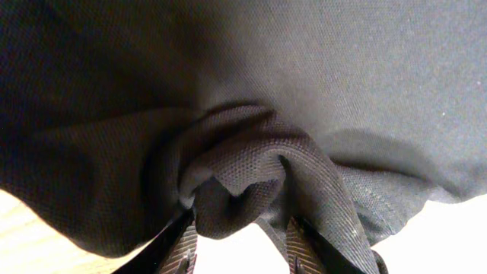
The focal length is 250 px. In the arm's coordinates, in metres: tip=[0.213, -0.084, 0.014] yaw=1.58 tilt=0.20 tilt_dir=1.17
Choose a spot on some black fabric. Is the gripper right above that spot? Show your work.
Black fabric: at (131, 75)
Where the gripper would land: (240, 218)
Offset right in the image ~ -0.034 m
Offset up in the image ~ 0.053 m
Image right, in the arm's axes = (cos(yaw), sin(yaw)) = (cos(1.58), sin(1.58)) = (-0.009, 1.000)
Image up, in the arm's axes = (-sin(yaw), cos(yaw)) = (-1.000, -0.009)
Move = offset right * image right + offset up * image up = -0.034 * (-0.009, 1.000) + 0.053 * (-1.000, -0.009) = (-0.053, -0.034) m
Goal = tip + move = (0.213, -0.084) + (-0.053, -0.034) = (0.160, -0.118) m
Length of the move = sqrt((-0.053)**2 + (-0.034)**2) = 0.063 m
Lined up (within 0.02 m)? 0.063 >= 0.02, so no
